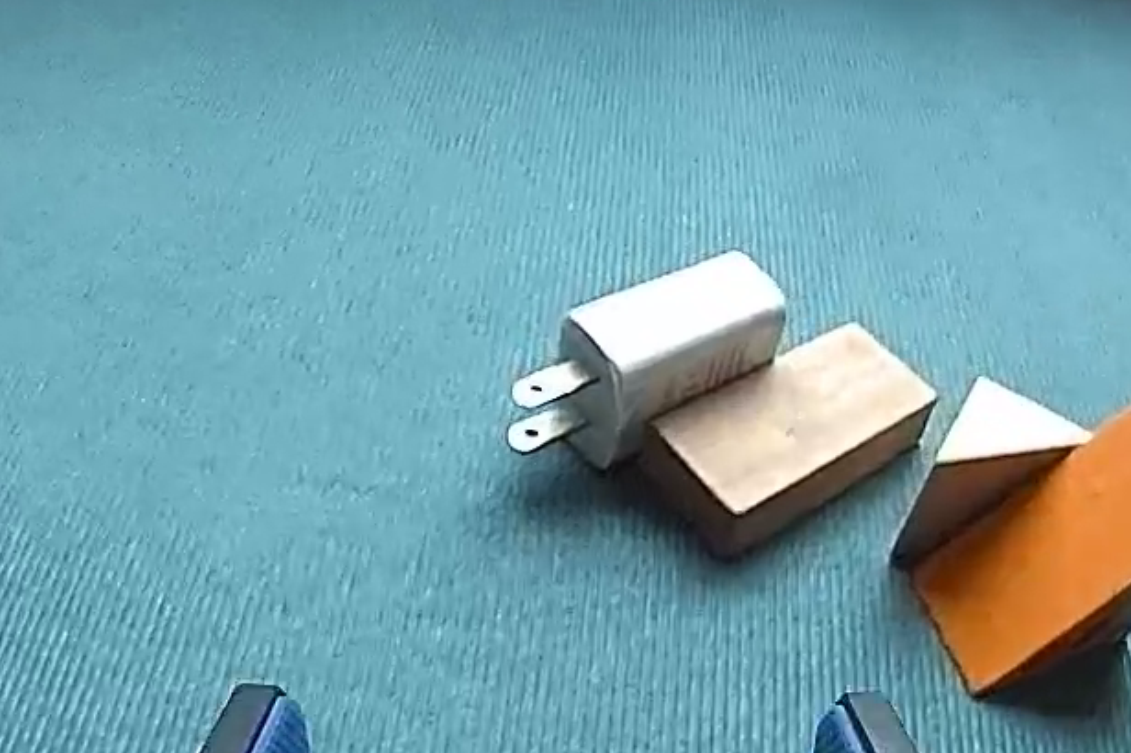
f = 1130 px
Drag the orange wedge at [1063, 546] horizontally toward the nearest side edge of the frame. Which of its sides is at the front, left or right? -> Right
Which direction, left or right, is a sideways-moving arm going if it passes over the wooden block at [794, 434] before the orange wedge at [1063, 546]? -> Right
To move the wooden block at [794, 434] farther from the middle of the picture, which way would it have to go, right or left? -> Right
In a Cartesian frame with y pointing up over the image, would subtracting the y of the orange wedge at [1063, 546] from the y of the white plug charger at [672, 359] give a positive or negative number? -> Positive
